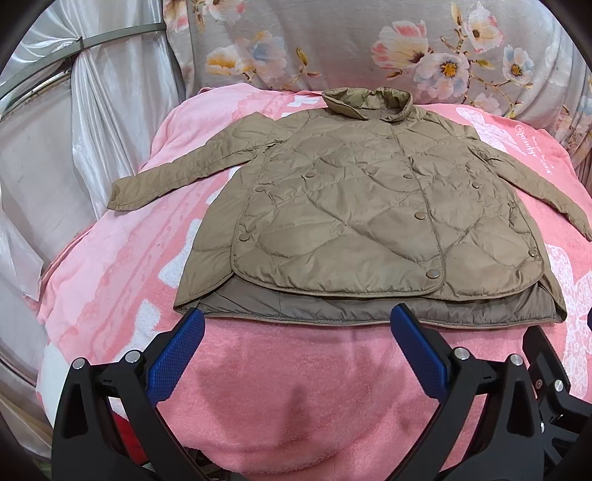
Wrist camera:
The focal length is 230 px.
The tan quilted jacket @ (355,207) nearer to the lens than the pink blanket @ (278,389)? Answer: no
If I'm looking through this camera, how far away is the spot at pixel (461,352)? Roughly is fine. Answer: 6 centimetres
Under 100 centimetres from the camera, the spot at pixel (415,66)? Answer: yes
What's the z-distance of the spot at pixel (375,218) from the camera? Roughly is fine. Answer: 24 centimetres
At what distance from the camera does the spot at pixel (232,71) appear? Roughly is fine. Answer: 62 centimetres
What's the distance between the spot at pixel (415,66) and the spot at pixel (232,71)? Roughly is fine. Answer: 61 centimetres
